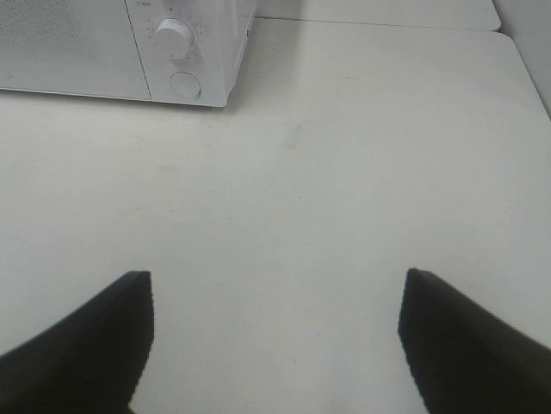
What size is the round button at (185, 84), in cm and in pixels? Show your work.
Real size ≈ 3.5 cm
Opposite edges: (170, 84), (200, 84)
Size in the image = 200 - 170 = 30 px
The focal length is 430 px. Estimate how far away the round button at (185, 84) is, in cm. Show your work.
Distance from the camera = focal length * real size / size in the image = 430 * 3.5 / 30 = 50.2 cm
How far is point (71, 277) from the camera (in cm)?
39.2
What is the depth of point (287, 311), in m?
0.37
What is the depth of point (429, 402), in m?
0.10
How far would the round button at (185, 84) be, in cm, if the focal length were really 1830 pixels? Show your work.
Distance from the camera = focal length * real size / size in the image = 1830 * 3.5 / 30 = 213.5 cm
